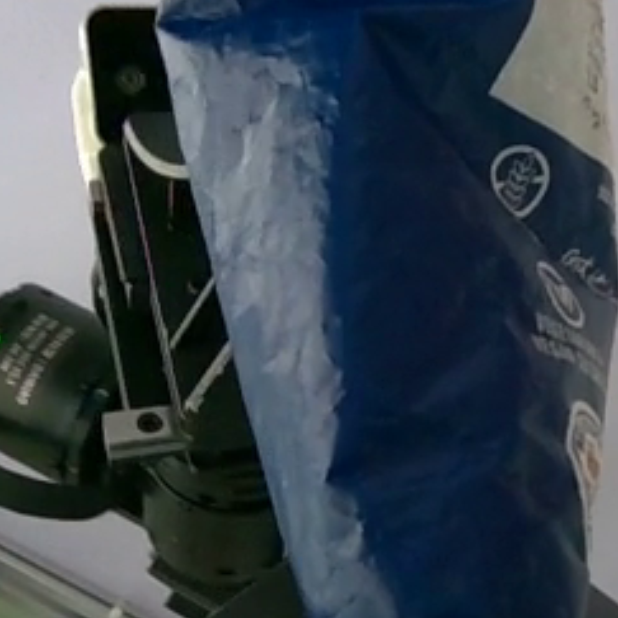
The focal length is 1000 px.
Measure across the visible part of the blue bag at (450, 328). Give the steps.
Real size ≈ 3.4 cm
Endpoints: (232, 343), (613, 318)
Size in pixels = √((613 - 232)² + (343 - 318)²) = 382 px
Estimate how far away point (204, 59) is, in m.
0.08
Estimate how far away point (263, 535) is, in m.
0.32
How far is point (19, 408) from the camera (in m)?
0.32
